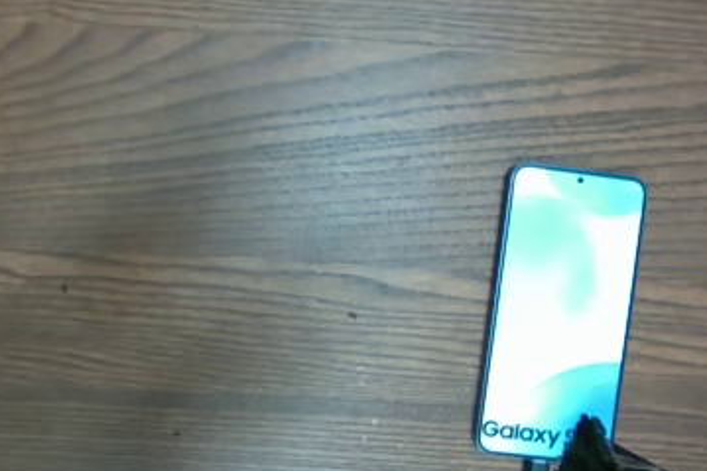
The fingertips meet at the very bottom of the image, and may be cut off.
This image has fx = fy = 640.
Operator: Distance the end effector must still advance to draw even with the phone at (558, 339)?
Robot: 217 millimetres
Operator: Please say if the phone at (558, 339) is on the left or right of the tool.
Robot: Right
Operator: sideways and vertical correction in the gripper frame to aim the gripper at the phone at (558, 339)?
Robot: Right 161 millimetres; down 129 millimetres
